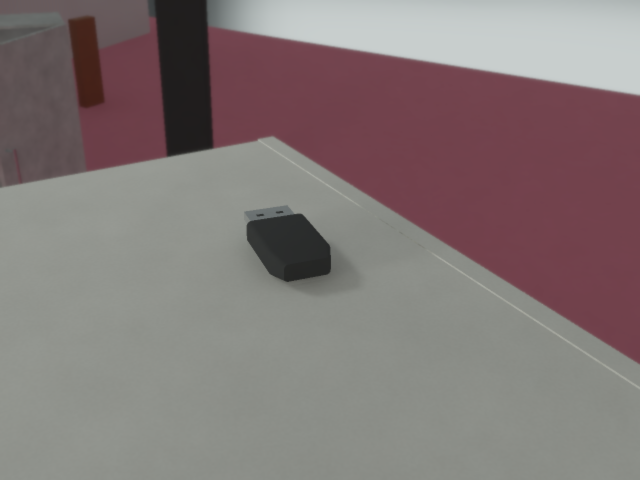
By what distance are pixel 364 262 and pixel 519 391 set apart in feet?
0.206

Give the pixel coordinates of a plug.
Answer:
[287,243]

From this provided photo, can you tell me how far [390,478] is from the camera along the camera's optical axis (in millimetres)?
131

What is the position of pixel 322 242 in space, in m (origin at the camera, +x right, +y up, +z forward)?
(0.001, -0.001, 0.197)

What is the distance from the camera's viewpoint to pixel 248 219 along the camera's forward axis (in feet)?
0.698

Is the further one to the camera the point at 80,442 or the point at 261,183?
the point at 261,183

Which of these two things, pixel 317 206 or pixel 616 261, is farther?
pixel 616 261

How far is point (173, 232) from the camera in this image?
21.6cm

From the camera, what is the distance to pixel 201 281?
191 mm

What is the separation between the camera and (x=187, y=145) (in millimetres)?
2346

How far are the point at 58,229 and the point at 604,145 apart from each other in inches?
145.90

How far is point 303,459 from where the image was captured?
135mm

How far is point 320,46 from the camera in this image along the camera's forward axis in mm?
5335

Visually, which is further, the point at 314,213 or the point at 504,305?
the point at 314,213

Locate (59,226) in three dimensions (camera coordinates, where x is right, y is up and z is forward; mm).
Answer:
(-79, 4, 217)

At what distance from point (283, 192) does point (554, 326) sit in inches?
4.13

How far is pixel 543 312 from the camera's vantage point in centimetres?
18.1

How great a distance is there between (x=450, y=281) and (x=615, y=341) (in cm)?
208.4
